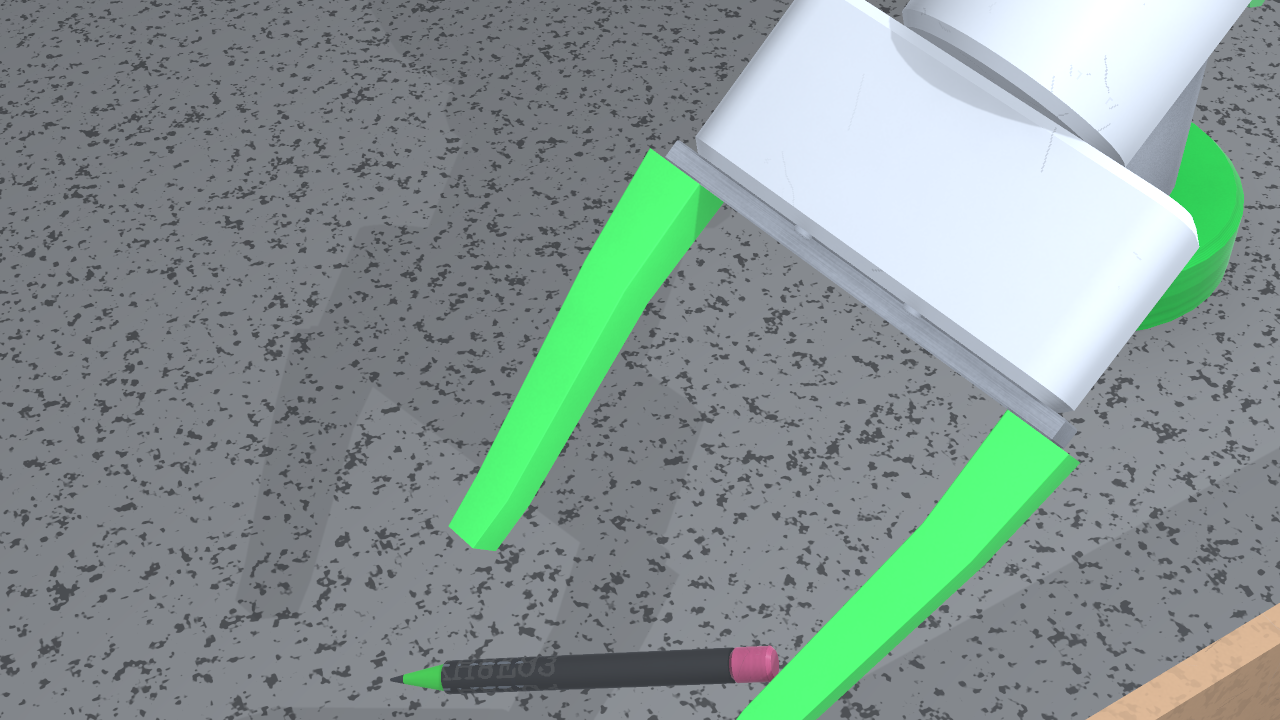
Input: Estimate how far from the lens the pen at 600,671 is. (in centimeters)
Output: The pen at 600,671 is at a depth of 43.6 cm.
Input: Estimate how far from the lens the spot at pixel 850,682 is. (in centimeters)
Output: The spot at pixel 850,682 is at a depth of 41.7 cm.
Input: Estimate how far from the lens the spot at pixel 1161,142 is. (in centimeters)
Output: The spot at pixel 1161,142 is at a depth of 68.1 cm.
